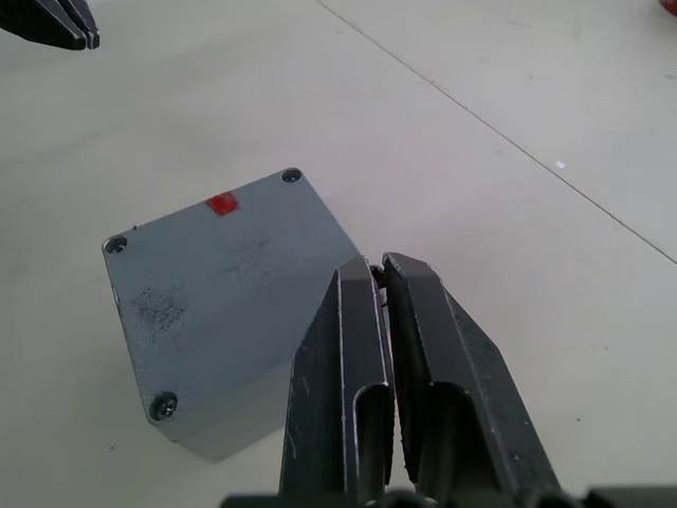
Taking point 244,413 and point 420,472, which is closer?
point 420,472

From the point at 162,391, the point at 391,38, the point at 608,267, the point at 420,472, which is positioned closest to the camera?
the point at 420,472

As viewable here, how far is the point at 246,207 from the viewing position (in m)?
0.151

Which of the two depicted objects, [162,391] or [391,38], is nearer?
[162,391]

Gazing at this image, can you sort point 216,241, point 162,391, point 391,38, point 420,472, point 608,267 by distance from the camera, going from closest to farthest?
point 420,472, point 162,391, point 216,241, point 608,267, point 391,38

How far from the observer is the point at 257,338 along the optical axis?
120 millimetres

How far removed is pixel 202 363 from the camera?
0.116 metres

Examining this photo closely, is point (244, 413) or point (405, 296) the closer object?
point (405, 296)

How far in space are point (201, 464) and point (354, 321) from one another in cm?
11.5

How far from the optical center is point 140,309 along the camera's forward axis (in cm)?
12.7

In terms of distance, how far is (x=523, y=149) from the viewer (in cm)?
26.0

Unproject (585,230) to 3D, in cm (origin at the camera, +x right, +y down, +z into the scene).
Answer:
(13.1, -1.1, 21.8)

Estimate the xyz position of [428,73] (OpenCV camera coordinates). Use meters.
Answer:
(0.068, -0.134, 0.313)

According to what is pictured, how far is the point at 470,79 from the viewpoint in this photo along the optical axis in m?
0.308

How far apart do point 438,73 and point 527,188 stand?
0.128m

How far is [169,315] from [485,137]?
0.223 meters

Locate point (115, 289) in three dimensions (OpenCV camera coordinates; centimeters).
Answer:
(-7.1, 1.2, 13.1)

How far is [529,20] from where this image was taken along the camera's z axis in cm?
36.7

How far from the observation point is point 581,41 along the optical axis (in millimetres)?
343

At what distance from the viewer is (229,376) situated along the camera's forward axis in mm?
114

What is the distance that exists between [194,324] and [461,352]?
0.086 metres
